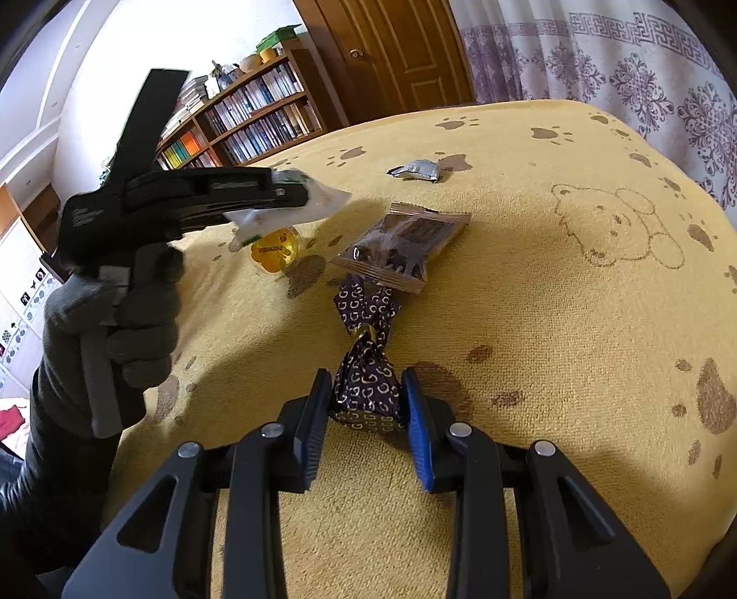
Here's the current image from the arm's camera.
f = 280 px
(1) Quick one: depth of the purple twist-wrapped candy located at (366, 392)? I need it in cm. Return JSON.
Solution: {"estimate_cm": 10.2}
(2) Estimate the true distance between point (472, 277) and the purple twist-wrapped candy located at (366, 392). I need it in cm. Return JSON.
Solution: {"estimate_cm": 9.6}
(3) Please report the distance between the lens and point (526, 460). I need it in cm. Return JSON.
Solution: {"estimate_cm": 6.3}
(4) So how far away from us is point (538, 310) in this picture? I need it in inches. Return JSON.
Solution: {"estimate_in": 5.0}
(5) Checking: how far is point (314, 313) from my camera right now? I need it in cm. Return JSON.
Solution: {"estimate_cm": 18.4}
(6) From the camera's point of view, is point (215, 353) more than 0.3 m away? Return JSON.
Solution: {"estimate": false}
